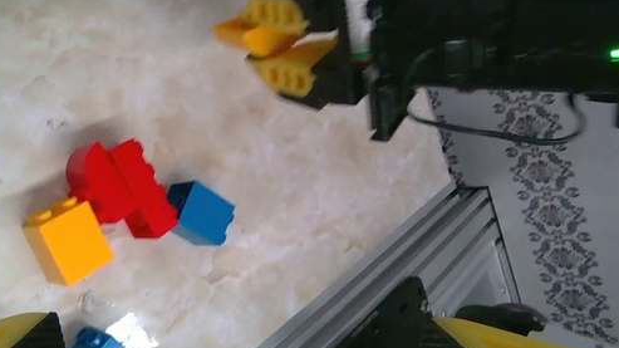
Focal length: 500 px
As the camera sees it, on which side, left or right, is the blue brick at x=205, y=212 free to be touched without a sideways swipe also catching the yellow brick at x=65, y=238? right
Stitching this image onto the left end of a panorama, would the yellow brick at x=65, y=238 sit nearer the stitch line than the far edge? no
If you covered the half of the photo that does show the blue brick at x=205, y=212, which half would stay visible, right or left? right
